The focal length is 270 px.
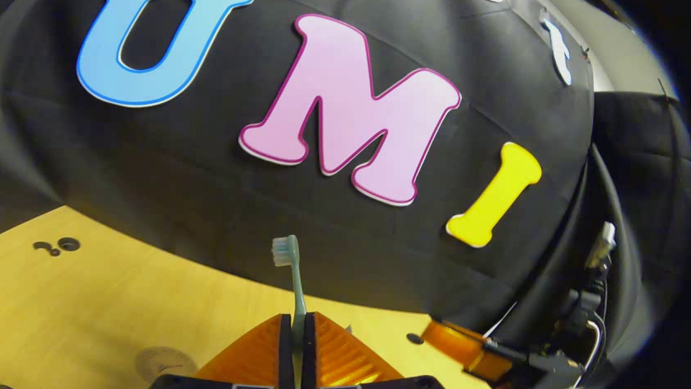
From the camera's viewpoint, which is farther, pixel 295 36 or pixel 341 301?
pixel 341 301

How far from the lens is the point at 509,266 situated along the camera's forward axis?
0.674 m

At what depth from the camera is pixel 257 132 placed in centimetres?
40.9

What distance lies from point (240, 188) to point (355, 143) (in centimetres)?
22.4

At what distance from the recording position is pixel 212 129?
38.7 centimetres

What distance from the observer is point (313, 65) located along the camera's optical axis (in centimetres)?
39.0

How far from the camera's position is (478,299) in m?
0.706

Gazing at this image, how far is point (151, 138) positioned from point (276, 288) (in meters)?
0.453

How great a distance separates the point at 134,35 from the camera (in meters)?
0.263

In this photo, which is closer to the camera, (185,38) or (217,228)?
(185,38)

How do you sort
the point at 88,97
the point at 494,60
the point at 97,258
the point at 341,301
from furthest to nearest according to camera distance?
the point at 341,301
the point at 494,60
the point at 97,258
the point at 88,97

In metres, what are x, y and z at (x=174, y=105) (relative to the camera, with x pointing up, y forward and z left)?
(0.174, 0.350, 0.278)

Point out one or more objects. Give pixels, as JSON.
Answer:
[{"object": "toothbrush", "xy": [294, 253]}]

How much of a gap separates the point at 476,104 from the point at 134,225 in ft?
2.576

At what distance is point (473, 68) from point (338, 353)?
601 millimetres

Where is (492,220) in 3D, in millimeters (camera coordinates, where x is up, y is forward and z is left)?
(-69, 591, -376)

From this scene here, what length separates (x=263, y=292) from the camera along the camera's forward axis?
1.729ft

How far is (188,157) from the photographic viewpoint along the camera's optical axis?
1.293 feet
